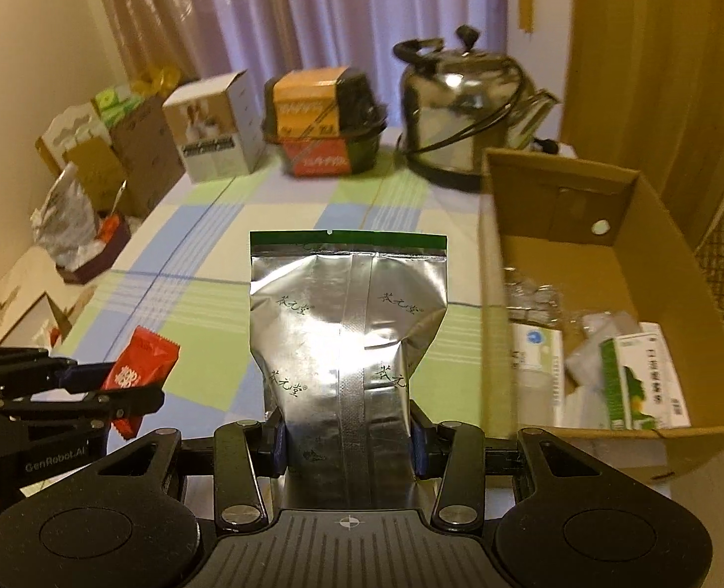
the spot at (x=253, y=175) or the spot at (x=99, y=450) farther away:
spot at (x=253, y=175)
farthest of the spot at (x=110, y=103) and the spot at (x=441, y=82):
spot at (x=110, y=103)
Distance (the spot at (x=551, y=337), the spot at (x=441, y=82)) (centimetres):
37
camera-to-spot at (x=172, y=471) distance (centimetres):
7
distance from camera to the spot at (x=433, y=118) (centimetres):
50
the spot at (x=551, y=337) depth estimate (centimetres):
33
